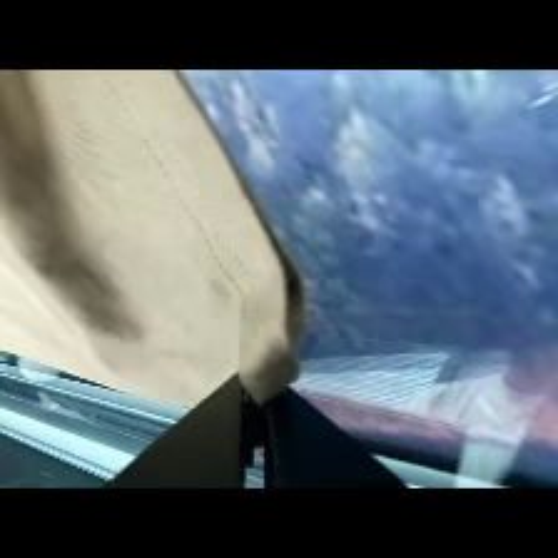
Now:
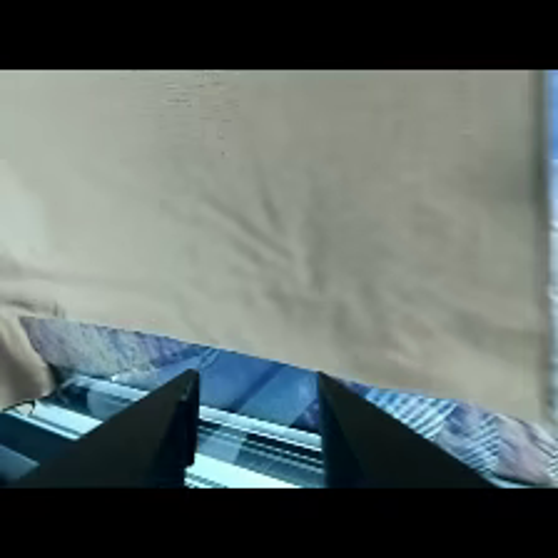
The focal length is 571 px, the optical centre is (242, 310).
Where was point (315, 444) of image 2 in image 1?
[159, 415]
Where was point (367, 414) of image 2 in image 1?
on the gripper
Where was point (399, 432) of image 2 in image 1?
on the gripper
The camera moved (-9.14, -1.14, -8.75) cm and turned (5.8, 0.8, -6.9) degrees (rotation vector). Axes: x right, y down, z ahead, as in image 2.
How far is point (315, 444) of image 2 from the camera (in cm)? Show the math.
Match in image 1: (159, 415)
Lens distortion: small
Corrected for the turn = (159, 415) rotated by (-5.8, -0.8, 6.9) degrees = (133, 465)
Parallax in x = 133 - 315 = -182 px
Pixels from centre = 133 - 242 = -109 px
Depth = (focal length * move right - pixels from centre * move ahead) / parallax = (571 * (-9.14) - (-109) * (-8.75)) / (-182) = (-5218.94 - 953.75) / (-182) = -6172.69 / (-182) = 33.9 cm
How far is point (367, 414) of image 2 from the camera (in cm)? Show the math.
Match in image 1: it moves with the camera, so can't triangulate
Estimated depth ~ 13.2 cm
